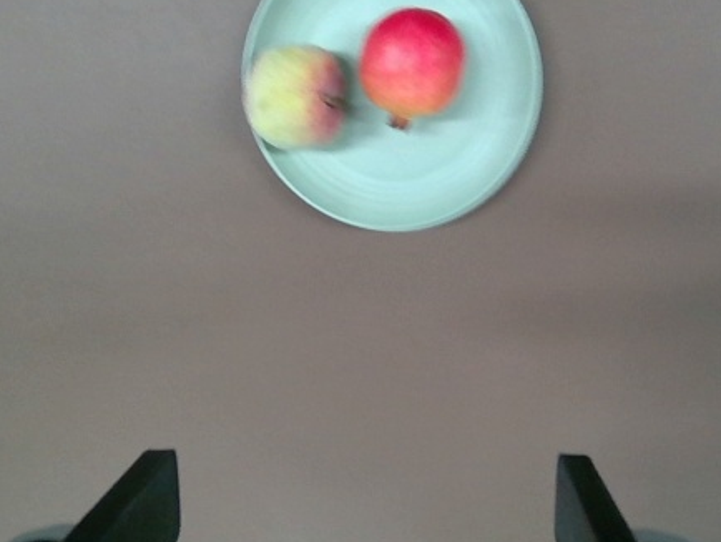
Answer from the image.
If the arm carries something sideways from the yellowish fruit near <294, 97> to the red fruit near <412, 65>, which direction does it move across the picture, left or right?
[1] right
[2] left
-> 1
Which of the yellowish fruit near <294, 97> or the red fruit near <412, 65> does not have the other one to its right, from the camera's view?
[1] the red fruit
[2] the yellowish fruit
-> 1
